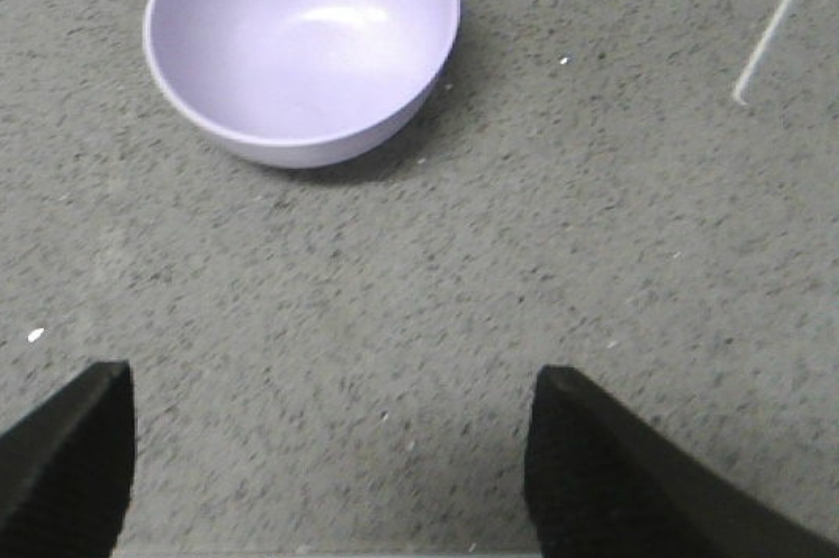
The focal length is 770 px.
With the gripper as reference, the small round lavender plastic bowl at pixel (301, 24) sits to the left.
The range from the camera to the small round lavender plastic bowl at pixel (301, 24) is 37.4 cm.
